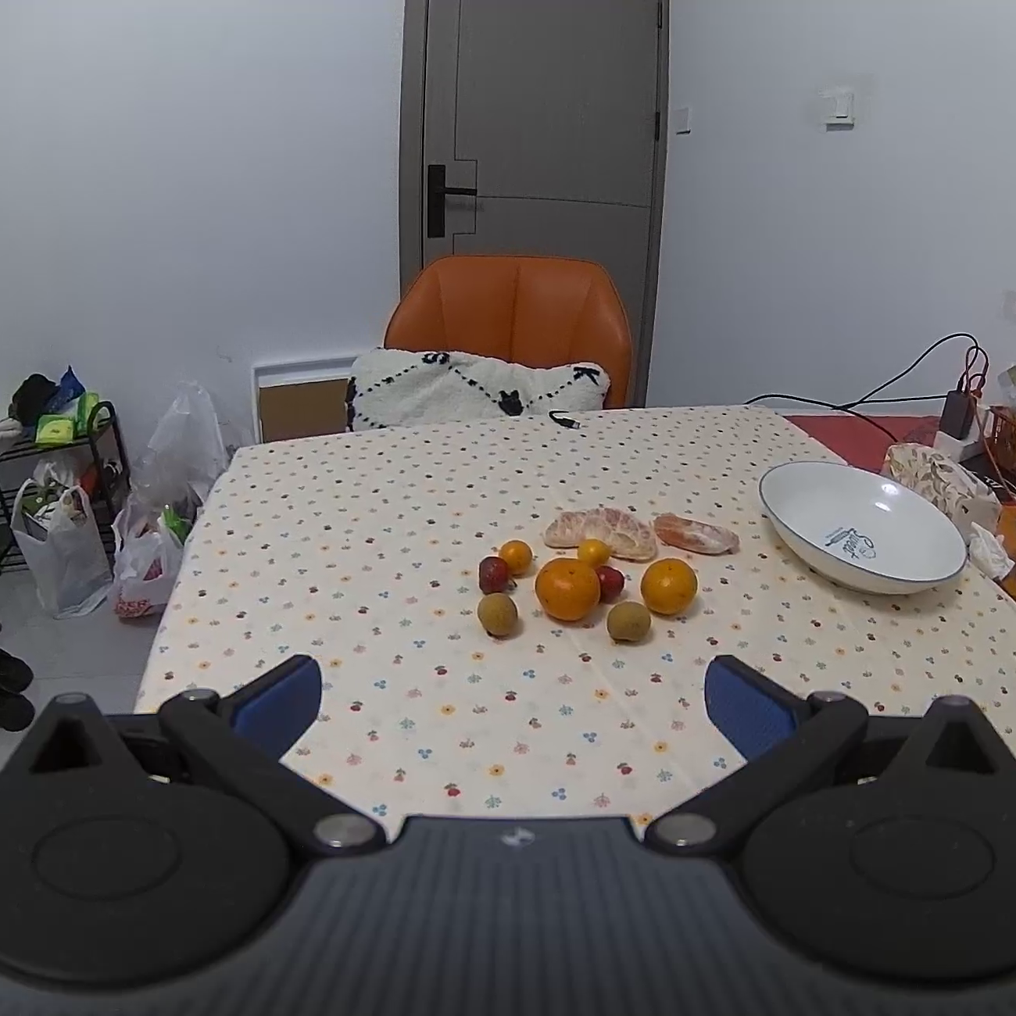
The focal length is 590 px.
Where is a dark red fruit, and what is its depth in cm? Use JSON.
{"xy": [493, 573], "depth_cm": 39.7}
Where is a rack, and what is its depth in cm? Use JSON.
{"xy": [107, 499], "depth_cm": 150.6}
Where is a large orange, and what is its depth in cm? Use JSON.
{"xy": [667, 587], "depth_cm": 37.8}
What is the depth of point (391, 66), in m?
1.318
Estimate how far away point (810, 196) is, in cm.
111.4
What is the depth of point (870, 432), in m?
0.736
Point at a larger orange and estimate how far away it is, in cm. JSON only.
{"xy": [567, 587], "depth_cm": 36.9}
